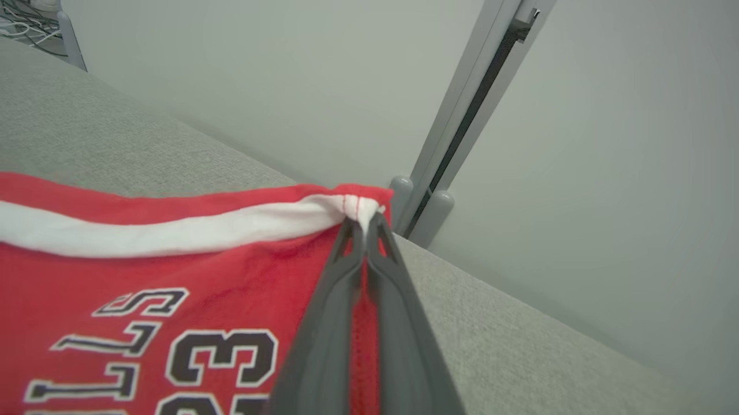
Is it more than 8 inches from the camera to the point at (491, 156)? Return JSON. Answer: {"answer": true}
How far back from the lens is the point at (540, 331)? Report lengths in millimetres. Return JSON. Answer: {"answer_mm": 177}
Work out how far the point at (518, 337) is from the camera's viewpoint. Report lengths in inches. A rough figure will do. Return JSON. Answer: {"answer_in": 7}
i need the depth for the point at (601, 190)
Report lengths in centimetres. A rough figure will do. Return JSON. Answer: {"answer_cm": 35}
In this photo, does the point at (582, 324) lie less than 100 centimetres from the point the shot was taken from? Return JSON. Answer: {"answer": true}
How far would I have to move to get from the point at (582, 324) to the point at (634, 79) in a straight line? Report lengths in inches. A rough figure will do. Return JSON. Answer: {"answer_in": 15}
